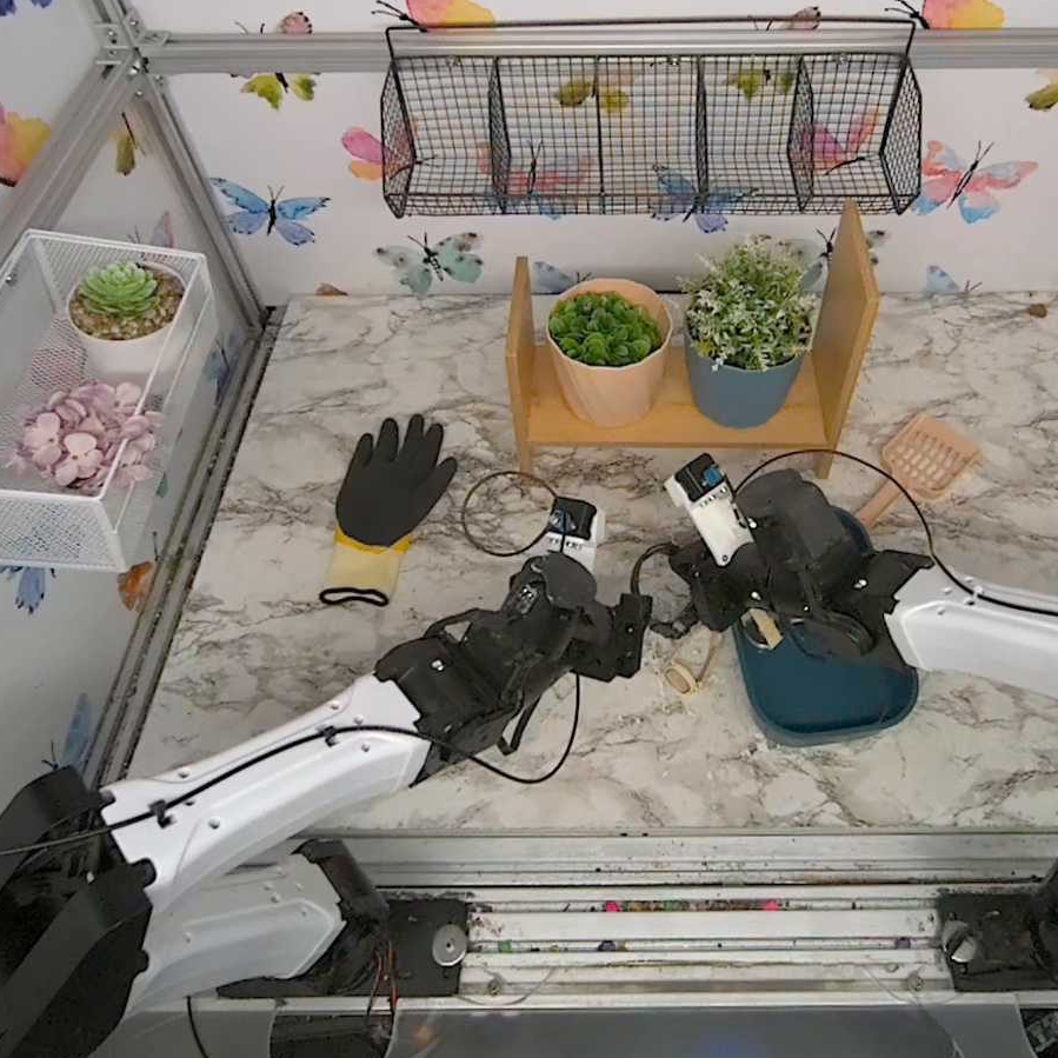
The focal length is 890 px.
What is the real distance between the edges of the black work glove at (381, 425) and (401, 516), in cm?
12.6
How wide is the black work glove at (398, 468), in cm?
12.8
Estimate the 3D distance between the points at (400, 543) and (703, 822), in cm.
43.2
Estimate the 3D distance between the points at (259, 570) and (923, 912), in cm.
74.8
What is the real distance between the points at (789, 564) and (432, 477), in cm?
47.5
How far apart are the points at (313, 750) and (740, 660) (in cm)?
44.6
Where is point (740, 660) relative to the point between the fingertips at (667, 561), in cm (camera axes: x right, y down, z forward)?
6.9, 9.1, -2.3
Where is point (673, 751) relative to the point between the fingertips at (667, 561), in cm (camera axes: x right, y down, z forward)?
0.5, 18.2, -1.2
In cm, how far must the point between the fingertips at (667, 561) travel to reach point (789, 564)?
20.0
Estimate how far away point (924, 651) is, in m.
0.614
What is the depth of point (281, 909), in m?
0.591
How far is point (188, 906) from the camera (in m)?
0.455
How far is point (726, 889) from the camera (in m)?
0.801
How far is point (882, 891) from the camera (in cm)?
78.1
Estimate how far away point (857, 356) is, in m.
0.887
